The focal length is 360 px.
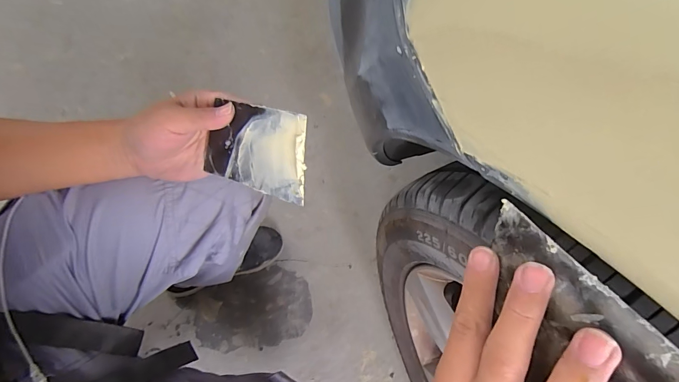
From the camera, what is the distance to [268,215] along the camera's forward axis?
0.854 meters

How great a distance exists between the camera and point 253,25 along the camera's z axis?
39.98 inches

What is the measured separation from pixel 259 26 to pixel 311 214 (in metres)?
0.561

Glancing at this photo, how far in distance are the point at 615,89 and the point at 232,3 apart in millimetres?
1070

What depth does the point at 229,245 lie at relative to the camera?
1.397 feet

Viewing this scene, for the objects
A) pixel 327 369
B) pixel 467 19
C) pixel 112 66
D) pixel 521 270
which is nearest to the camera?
pixel 521 270

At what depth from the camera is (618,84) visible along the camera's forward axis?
0.449 ft

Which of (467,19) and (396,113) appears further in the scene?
(396,113)

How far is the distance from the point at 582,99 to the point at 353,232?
2.434ft

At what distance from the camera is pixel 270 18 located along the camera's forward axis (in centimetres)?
101.6

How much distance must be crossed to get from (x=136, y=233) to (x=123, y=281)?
0.079 meters

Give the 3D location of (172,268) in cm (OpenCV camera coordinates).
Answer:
(-19.6, 9.2, 42.7)

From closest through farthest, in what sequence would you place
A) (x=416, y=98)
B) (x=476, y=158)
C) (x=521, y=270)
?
(x=521, y=270) → (x=476, y=158) → (x=416, y=98)

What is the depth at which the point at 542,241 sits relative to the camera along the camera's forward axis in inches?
7.33

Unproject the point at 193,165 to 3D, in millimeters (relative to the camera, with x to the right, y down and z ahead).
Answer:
(-145, -25, 359)

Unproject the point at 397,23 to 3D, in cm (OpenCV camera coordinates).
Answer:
(4.5, -13.0, 28.3)

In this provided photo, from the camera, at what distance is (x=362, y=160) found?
934 millimetres

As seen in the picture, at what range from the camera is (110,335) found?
0.454 metres

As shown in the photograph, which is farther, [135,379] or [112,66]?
[112,66]

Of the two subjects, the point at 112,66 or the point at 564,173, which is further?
the point at 112,66

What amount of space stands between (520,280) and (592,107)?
0.285 feet

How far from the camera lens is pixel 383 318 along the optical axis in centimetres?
80.0

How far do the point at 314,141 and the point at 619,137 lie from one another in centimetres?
81.4
